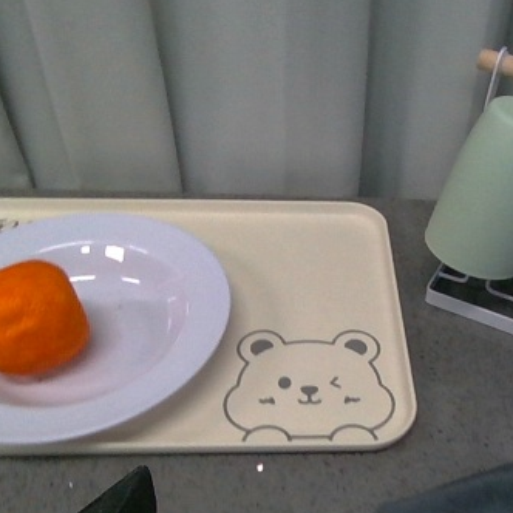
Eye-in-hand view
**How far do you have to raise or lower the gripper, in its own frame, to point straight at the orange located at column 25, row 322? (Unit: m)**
down 0.107 metres

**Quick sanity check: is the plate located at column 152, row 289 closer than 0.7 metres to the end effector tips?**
yes

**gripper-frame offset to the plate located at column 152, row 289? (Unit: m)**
left 0.162 metres; down 0.138 metres; forward 0.370 metres

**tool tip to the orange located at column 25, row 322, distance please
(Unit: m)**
0.345 metres

